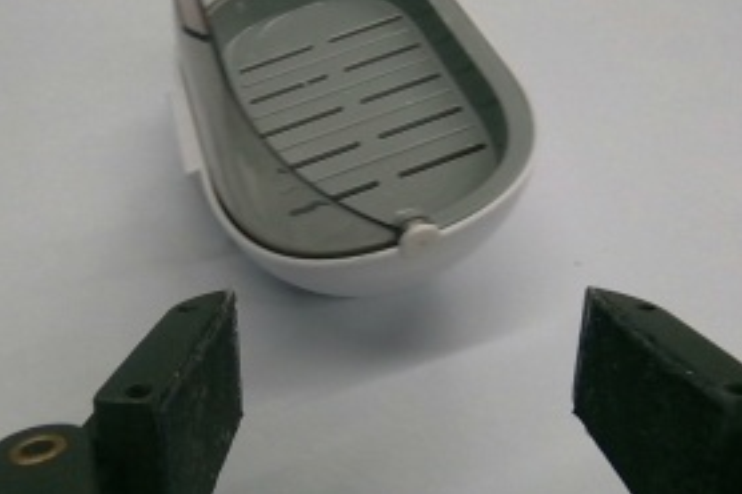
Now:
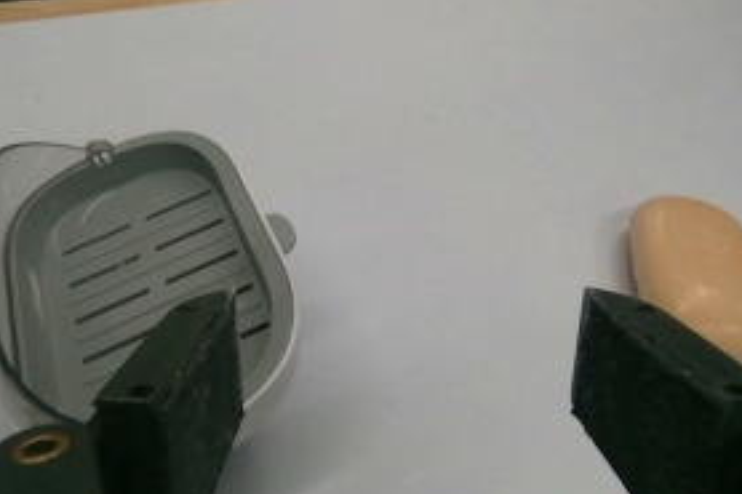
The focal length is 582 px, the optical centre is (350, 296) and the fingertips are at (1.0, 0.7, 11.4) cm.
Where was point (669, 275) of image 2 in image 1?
out of view
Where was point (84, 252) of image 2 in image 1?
[263, 70]
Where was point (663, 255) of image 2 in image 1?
out of view
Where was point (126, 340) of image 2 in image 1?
[319, 156]
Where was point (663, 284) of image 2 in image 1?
out of view
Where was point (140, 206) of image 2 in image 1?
[322, 29]
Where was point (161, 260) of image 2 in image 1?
[352, 81]
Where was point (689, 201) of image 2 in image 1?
out of view
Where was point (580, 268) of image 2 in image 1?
out of view
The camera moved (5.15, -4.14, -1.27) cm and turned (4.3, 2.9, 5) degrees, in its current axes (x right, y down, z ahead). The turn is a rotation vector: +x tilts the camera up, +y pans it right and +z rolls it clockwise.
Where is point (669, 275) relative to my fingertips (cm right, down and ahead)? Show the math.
Match in image 1: out of view, so can't triangulate
Depth ~ 23.9 cm
Right of the camera = (x - centre x) * depth / focal length = (669 - 350) * 23.9 / 582 = 13.1 cm
Down from the camera = (y - centre y) * depth / focal length = (275 - 296) * 23.9 / 582 = -0.9 cm
Offset = (right, down, depth) - fingertips = (13.1, -0.9, 23.9) - (1.0, 0.7, 11.4) = (12.1, -1.6, 12.5) cm
Would closing now pinch that exact spot? no
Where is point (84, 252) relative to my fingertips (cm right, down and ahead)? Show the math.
Match in image 1: (263, 70)
Lens distortion: small
Without the rotation = (263, 70) rotated by (-4.3, -2.9, -5) degrees = (218, 126)
Parallax in x = 218 - 84 = 134 px
Pixels from centre = 218 - 350 = -132 px
Depth = (focal length * move right - pixels from centre * move ahead) / parallax = (582 * 5.15 - (-132) * (-1.27)) / 134 = (2997.3 - 167.64) / 134 = 2829.66 / 134 = 21.1 cm
Right of the camera = (x - centre x) * depth / focal length = (84 - 350) * 21.1 / 582 = -9.6 cm
Down from the camera = (y - centre y) * depth / focal length = (252 - 296) * 21.1 / 582 = -1.6 cm
Offset = (right, down, depth) - fingertips = (-9.6, -1.6, 21.1) - (1.0, 0.7, 11.4) = (-10.6, -2.3, 9.7) cm
Would closing now pinch that exact spot? no
